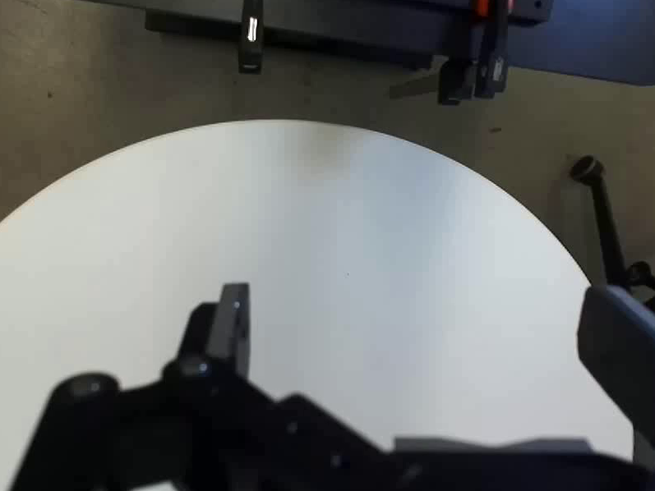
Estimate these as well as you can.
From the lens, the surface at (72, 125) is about 51.7 inches away.
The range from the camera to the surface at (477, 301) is 28.8 inches.
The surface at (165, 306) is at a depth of 26.9 inches.
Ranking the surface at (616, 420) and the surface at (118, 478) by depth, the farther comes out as the surface at (616, 420).
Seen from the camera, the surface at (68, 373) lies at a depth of 27.0 inches.
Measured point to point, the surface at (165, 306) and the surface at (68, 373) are 5.4 inches apart.
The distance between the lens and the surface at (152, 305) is 26.9 inches.
